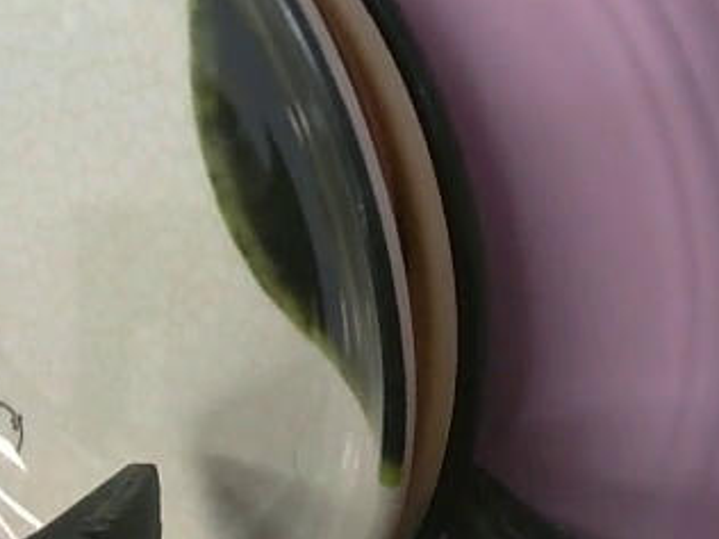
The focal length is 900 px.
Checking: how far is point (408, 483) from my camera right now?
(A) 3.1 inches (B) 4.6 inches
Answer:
B
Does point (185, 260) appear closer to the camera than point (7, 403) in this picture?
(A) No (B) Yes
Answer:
B
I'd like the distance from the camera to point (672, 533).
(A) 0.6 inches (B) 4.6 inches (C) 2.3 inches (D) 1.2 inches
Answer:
B
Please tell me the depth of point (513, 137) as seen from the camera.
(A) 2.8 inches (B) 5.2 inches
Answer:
B
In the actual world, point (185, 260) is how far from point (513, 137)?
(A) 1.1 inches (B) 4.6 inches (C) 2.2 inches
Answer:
C
